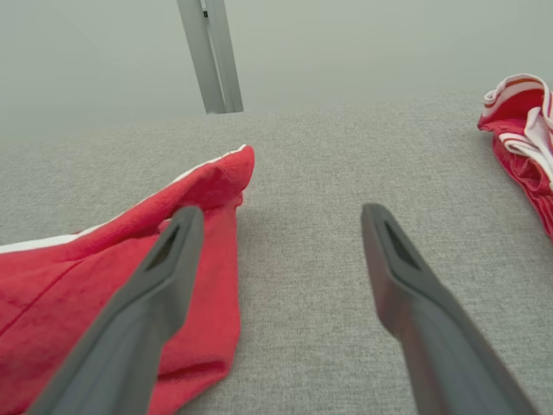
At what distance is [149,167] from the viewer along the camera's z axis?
34.5 centimetres

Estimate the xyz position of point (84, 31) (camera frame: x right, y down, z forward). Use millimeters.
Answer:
(-340, -312, 681)

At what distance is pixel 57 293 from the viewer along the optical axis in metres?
0.179

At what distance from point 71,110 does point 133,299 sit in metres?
0.821

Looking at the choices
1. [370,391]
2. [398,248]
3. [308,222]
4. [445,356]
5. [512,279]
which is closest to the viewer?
[445,356]

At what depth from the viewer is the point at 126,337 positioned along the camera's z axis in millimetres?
71

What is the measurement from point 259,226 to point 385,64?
0.532 m

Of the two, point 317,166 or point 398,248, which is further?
point 317,166

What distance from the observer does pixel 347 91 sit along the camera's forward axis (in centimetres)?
71.7

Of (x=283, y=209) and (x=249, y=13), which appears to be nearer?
(x=283, y=209)

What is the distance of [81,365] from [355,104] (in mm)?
397

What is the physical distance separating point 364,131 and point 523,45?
0.489 m

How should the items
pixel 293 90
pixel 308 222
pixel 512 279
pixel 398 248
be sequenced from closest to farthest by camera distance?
pixel 398 248
pixel 512 279
pixel 308 222
pixel 293 90

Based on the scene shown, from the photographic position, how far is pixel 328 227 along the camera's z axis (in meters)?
0.257

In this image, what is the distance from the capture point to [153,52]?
0.699 metres

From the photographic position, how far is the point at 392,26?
646 mm

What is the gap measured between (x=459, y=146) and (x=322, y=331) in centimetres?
20.1

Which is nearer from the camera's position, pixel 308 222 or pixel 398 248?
pixel 398 248

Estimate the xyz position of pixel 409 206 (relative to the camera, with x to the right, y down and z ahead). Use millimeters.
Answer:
(87, -1, 265)

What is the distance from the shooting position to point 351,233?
0.252 m

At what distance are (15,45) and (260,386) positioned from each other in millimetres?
796

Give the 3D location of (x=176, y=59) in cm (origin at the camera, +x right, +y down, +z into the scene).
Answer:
(-18.0, -26.6, 70.5)

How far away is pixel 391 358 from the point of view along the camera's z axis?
189mm
